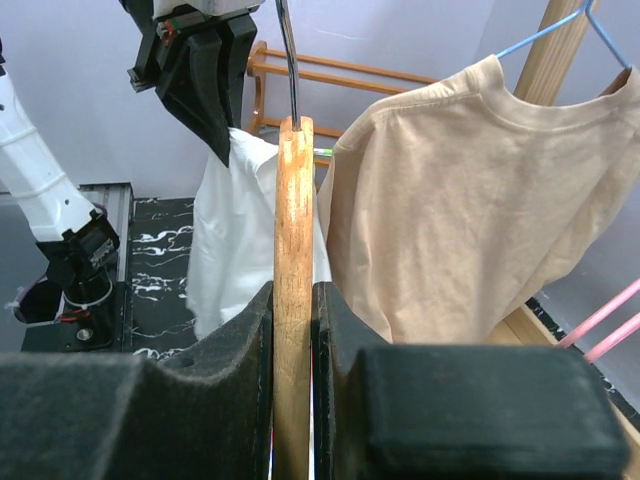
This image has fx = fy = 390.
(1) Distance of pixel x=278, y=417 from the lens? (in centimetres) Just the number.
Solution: 10
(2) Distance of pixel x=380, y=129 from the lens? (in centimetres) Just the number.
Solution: 33
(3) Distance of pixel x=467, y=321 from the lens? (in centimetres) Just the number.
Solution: 48
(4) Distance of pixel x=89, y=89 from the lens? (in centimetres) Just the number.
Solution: 70
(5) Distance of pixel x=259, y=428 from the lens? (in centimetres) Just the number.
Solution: 8
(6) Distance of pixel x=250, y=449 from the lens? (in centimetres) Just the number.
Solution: 7
